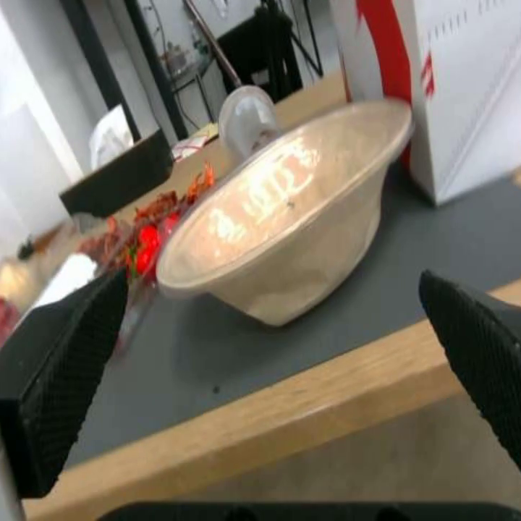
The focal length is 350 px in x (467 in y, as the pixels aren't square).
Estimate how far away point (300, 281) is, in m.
0.235
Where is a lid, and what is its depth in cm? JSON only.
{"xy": [274, 194], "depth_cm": 32.5}
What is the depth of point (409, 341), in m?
0.207
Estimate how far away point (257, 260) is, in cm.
20.2
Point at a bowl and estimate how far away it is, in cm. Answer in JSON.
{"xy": [286, 248], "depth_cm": 21.2}
